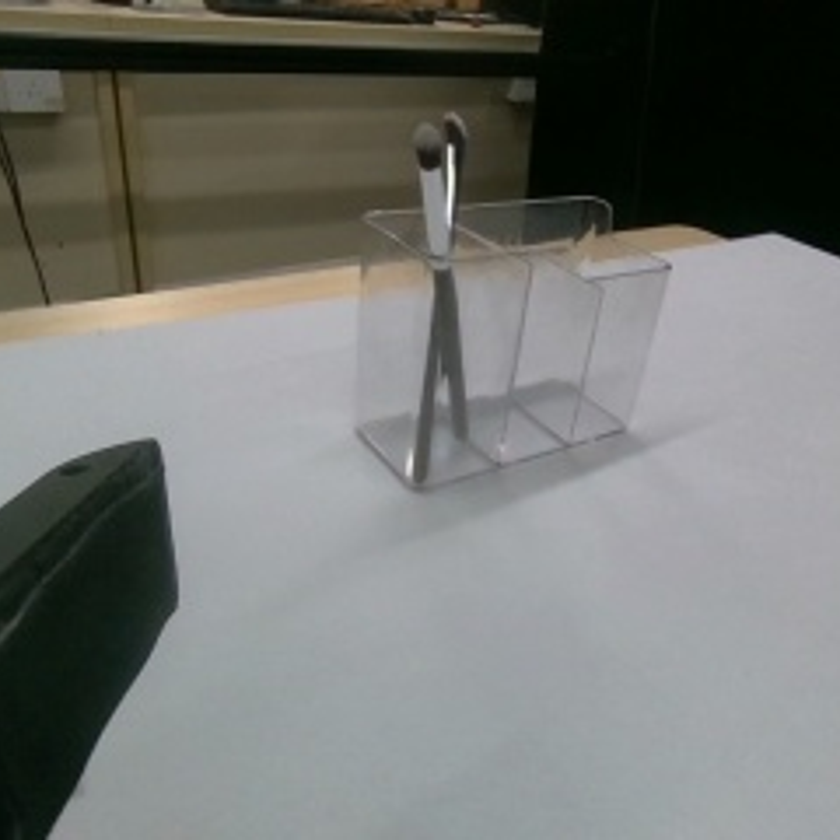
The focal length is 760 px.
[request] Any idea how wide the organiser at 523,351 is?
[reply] 13.2 cm
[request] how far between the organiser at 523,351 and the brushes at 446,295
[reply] 4.9 cm
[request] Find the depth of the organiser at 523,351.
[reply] 30.6 cm
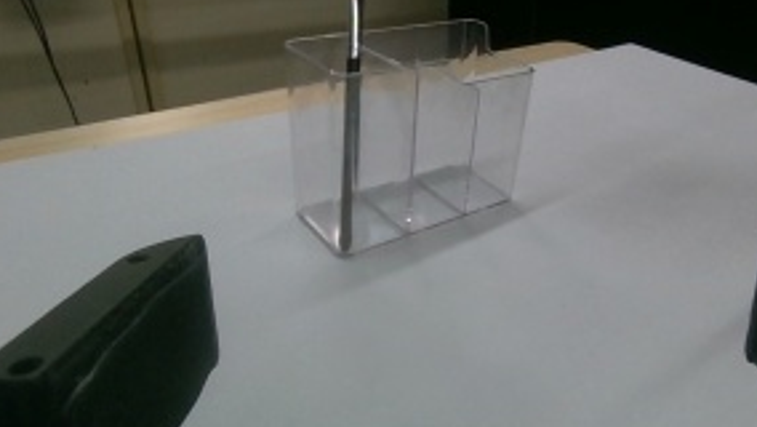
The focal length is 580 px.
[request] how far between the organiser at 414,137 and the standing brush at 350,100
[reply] 4.0 cm
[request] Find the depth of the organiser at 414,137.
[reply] 28.5 cm
